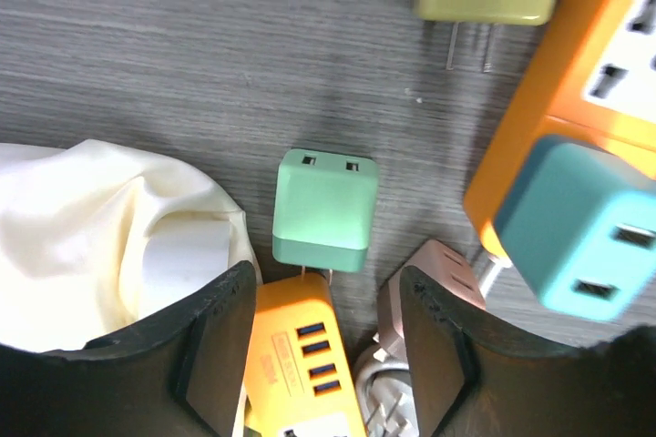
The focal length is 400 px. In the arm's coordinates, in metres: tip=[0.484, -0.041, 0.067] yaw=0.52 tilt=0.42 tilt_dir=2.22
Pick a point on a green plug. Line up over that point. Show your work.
Green plug: pixel (324, 205)
Going straight down, the gripper lands at: (328, 245)
Gap right in the image ≈ -0.001 m
Gap up in the image ≈ 0.019 m
Image right, in the arm's axes = (cos(yaw), sin(yaw)) = (cos(0.52), sin(0.52)) = (0.868, 0.497)
Image up, in the arm's axes = (-sin(yaw), cos(yaw)) = (-0.497, 0.868)
Move = gap right × image right + gap up × image up = -0.001 × (0.868, 0.497) + 0.019 × (-0.497, 0.868) = (-0.010, 0.016) m
Goal = tip + move = (0.484, -0.041) + (-0.010, 0.016) = (0.474, -0.025) m
Length of the move = √((-0.010)² + 0.016²) = 0.019 m
Lined up before the move (within 0.02 m)? 0.019 < 0.02, so yes
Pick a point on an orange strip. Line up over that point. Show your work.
Orange strip: pixel (297, 355)
Going straight down, the gripper lands at: (328, 245)
Gap right in the image ≈ -0.013 m
Gap up in the image ≈ -0.050 m
Image right, in the arm's axes = (cos(yaw), sin(yaw)) = (cos(0.52), sin(0.52)) = (0.868, 0.497)
Image up, in the arm's axes = (-sin(yaw), cos(yaw)) = (-0.497, 0.868)
Move = gap right × image right + gap up × image up = -0.013 × (0.868, 0.497) + (-0.050) × (-0.497, 0.868) = (0.014, -0.050) m
Goal = tip + move = (0.484, -0.041) + (0.014, -0.050) = (0.498, -0.091) m
Length of the move = √(0.014² + (-0.050)²) = 0.052 m
Lined up before the move (within 0.02 m)? 0.052 ≥ 0.02, so no
